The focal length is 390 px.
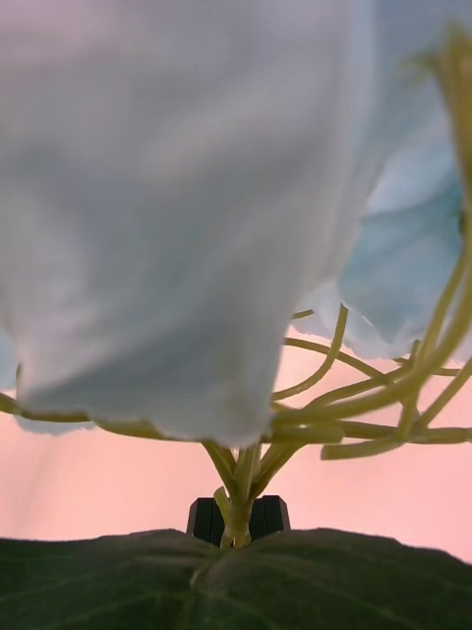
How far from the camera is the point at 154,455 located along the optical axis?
0.935ft

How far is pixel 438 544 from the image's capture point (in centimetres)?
23.1

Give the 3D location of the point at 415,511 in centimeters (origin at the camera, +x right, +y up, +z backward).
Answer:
(11.3, -11.9, -23.4)

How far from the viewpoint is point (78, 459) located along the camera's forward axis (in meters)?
0.305

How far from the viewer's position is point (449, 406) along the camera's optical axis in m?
0.248

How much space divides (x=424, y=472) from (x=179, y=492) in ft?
0.542

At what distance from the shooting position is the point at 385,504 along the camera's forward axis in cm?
23.9

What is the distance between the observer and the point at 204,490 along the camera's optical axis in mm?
274

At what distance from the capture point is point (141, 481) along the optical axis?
0.289 metres

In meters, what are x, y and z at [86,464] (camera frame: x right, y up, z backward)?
(-0.114, -0.116, -0.303)

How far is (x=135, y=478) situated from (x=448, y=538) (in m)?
0.212

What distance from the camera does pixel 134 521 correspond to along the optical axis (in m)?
0.291

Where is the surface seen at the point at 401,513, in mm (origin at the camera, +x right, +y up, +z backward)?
(106, -122, -237)

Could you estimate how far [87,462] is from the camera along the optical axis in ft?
0.992

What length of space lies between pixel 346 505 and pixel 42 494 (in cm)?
24.1

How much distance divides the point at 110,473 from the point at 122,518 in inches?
1.37
